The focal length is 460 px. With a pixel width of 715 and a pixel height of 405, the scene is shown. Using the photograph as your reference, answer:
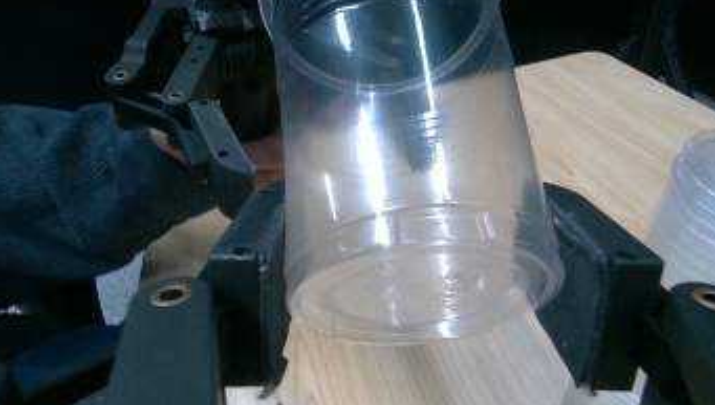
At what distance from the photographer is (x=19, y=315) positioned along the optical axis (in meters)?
0.381

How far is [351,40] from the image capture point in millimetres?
80

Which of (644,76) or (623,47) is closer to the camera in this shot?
(644,76)

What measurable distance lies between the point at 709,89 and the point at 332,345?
1537 millimetres

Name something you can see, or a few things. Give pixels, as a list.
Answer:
- clear cup [405, 154]

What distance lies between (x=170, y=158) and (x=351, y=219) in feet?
0.762

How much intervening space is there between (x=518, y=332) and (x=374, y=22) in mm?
280

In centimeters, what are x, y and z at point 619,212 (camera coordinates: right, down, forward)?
(22.3, 0.9, 38.2)

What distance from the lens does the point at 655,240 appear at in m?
0.157

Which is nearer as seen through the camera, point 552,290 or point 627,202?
point 552,290

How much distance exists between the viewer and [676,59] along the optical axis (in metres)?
1.305

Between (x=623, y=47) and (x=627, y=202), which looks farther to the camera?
(x=623, y=47)

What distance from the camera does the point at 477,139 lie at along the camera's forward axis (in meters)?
0.076

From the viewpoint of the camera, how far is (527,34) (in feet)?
4.129

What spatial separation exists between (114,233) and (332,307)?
277 millimetres

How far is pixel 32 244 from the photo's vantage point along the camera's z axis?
31.1 centimetres

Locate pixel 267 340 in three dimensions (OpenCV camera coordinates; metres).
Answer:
(-0.015, 0.023, 0.076)

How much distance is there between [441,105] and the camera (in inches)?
2.98
